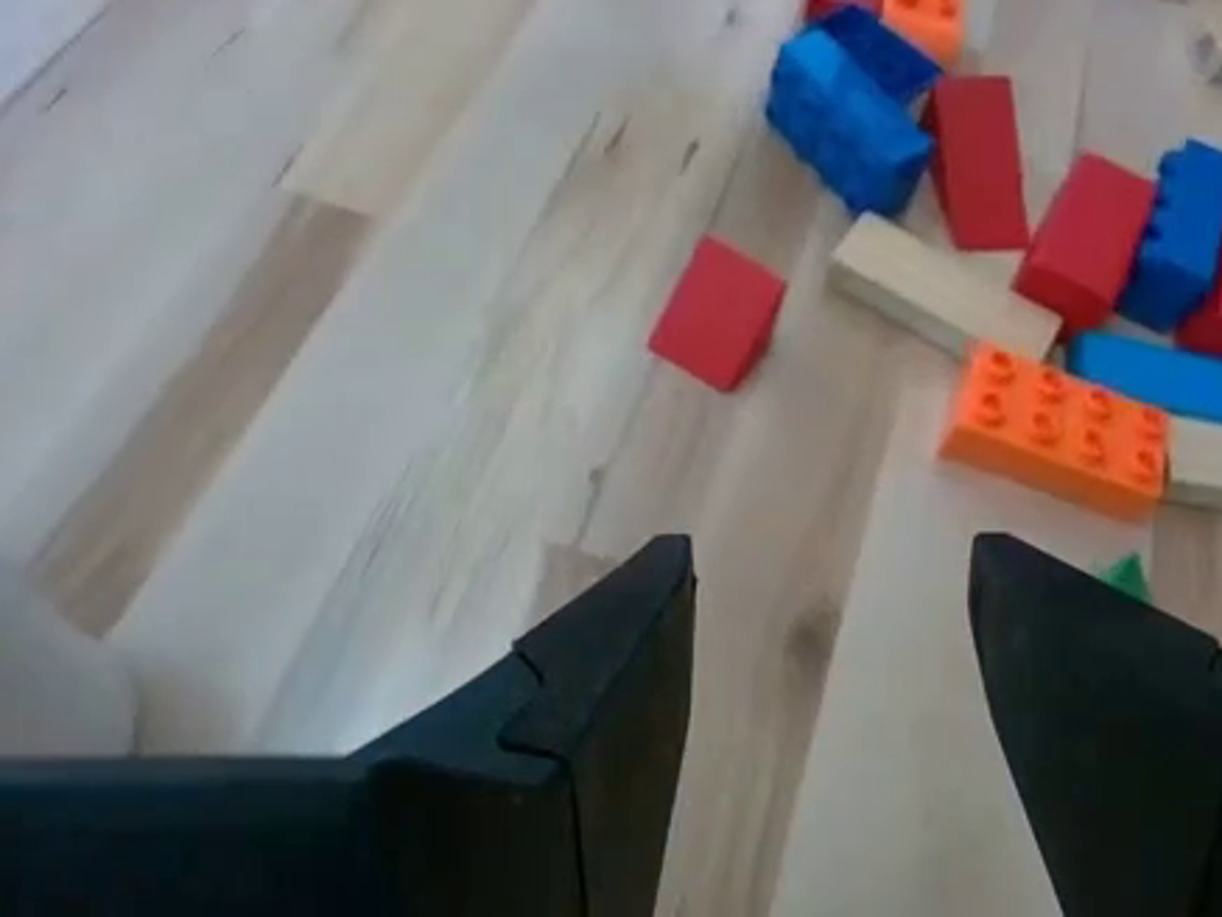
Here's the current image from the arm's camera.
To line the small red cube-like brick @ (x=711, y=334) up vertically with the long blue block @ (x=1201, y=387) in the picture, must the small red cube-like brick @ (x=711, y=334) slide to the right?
Yes
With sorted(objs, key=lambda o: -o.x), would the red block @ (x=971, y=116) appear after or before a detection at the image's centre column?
Before
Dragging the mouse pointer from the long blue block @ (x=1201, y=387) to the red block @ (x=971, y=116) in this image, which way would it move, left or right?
Left
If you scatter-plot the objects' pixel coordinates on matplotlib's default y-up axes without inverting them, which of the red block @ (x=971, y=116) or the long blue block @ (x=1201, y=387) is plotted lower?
The red block
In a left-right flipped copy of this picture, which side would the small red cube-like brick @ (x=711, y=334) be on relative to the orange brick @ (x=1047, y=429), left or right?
Right
